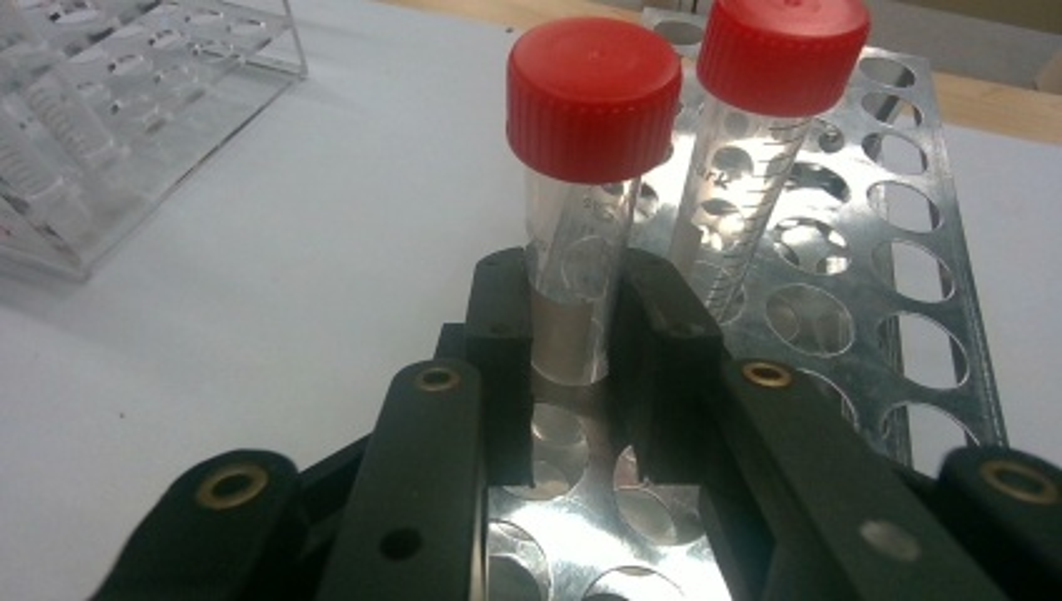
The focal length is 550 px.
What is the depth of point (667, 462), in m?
0.081
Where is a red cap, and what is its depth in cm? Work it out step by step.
Location: (594, 68)
Edge pixels: (510, 97), (675, 103)
Span in pixels = √((675 - 510)² + (103 - 97)²) = 165 px
Physical span ≈ 1.9 cm
Distance = focal length · physical span / span in pixels = 550 · 1.9 / 165 = 6.3 cm
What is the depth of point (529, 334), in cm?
7.7
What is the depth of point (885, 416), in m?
0.105
